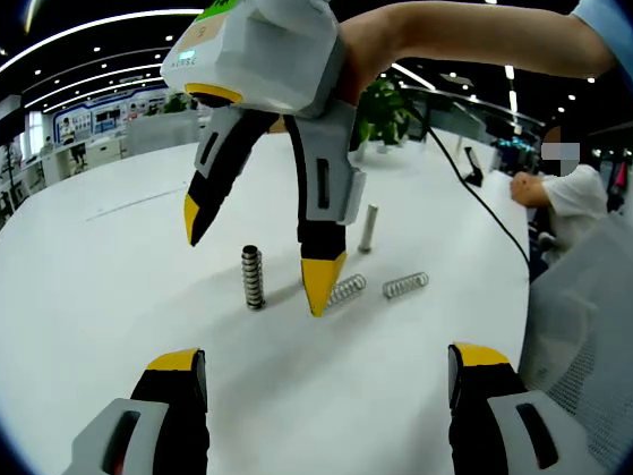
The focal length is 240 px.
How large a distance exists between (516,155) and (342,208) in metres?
5.117

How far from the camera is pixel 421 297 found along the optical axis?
0.226 metres

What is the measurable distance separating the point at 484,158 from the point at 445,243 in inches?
46.71

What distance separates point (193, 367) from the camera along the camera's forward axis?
0.079 meters

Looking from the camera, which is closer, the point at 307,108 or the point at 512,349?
the point at 307,108

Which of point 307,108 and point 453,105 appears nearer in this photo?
point 307,108

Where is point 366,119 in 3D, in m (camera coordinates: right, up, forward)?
(0.134, 0.322, 0.590)

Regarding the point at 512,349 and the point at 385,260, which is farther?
the point at 385,260

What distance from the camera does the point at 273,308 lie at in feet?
0.665

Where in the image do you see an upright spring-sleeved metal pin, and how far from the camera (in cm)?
(253, 278), 18.1 cm

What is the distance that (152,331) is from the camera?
6.23 inches

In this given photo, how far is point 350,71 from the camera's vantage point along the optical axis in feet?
0.374

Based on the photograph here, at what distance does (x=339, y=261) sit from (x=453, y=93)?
247.63 inches

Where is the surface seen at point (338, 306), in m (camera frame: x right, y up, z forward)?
(0.019, -0.063, 0.212)

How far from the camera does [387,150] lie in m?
0.958

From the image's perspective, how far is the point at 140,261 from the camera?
0.232m

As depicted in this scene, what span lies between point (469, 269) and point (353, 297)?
0.583 ft

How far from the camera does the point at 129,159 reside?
69.7 centimetres
